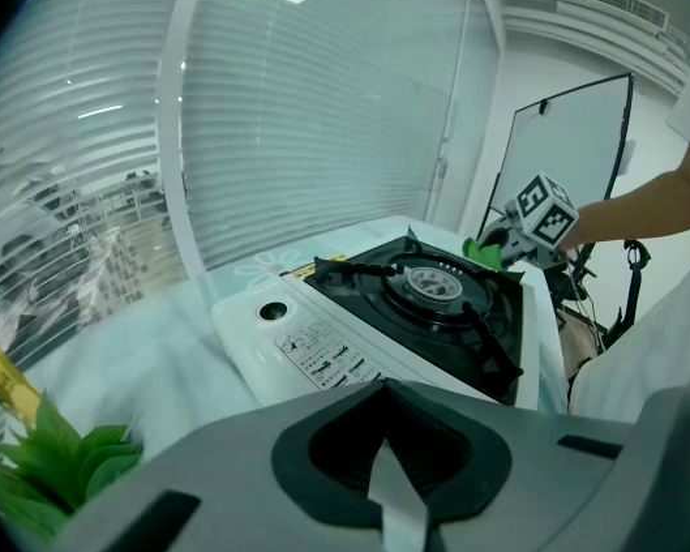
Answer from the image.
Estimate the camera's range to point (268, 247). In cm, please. 47.2 cm
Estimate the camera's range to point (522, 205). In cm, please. 20.9 cm
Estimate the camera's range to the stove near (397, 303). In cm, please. 18.0 cm
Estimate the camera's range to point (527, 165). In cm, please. 85.5 cm
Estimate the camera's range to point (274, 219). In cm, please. 45.9 cm
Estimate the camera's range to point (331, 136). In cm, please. 45.5 cm
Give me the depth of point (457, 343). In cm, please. 13.7 cm
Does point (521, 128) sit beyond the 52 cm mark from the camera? Yes
